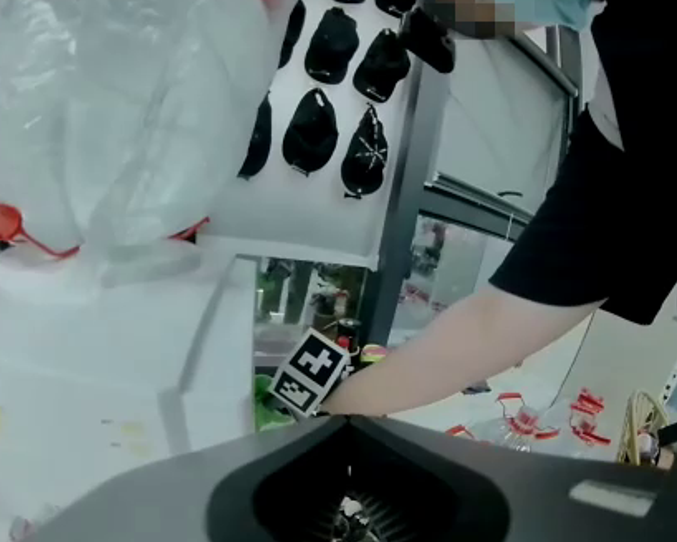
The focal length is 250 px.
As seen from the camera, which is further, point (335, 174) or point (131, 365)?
point (335, 174)

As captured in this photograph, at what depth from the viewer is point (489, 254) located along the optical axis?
3.263 feet

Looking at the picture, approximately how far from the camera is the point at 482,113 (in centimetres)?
74.7

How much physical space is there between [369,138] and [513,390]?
1144 mm

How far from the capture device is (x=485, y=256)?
99.1cm

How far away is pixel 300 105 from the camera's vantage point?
634 mm

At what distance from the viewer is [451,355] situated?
0.779 feet

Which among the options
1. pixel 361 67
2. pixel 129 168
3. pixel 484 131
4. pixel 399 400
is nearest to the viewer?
pixel 129 168

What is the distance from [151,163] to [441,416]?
0.893m

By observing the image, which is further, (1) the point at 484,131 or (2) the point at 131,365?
(1) the point at 484,131

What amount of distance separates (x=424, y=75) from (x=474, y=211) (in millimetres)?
479

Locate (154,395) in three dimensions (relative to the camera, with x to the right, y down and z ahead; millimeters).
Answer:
(-69, 45, 74)

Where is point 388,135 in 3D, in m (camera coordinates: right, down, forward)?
(0.150, -0.421, 0.717)

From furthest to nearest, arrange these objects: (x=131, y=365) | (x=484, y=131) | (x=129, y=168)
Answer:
1. (x=484, y=131)
2. (x=129, y=168)
3. (x=131, y=365)

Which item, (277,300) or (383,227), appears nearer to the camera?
(383,227)

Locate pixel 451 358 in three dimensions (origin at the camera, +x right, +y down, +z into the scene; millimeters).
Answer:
(118, 91, 237)

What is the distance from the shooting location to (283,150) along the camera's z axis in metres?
0.666

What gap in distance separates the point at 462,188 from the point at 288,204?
57.0 cm

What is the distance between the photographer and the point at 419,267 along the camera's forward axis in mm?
903

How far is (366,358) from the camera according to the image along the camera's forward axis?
689 millimetres

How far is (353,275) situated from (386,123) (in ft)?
1.707

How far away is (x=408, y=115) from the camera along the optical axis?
26.80 inches

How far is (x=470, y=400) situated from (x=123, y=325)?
102.1 cm
